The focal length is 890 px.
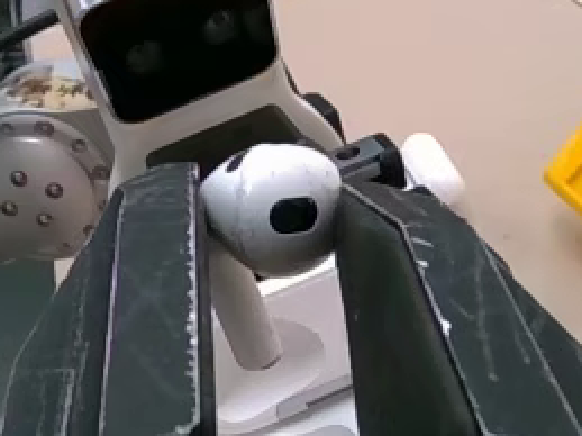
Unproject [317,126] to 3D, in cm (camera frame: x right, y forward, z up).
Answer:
(0.6, 21.7, 2.2)

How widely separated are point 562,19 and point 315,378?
0.386 m

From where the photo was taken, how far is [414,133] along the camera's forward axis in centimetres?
50.9

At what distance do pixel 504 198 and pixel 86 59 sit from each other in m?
0.304

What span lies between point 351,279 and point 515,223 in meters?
0.349

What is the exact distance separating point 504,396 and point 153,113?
0.142 meters

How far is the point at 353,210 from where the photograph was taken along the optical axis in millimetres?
93

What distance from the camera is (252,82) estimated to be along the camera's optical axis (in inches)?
7.79

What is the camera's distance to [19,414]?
0.201 feet

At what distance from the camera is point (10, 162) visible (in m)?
0.268

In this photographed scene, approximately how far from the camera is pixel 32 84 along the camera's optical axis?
0.272 m

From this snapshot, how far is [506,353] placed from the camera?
0.223 feet

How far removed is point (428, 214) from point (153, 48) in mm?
112

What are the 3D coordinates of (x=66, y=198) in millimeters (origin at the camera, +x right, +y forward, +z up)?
(-71, 275, 6)

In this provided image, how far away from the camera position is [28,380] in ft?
0.208

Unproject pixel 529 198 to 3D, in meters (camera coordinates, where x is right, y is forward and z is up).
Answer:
(0.115, 0.445, 0.010)

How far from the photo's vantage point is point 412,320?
7.3cm

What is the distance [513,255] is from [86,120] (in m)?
0.224
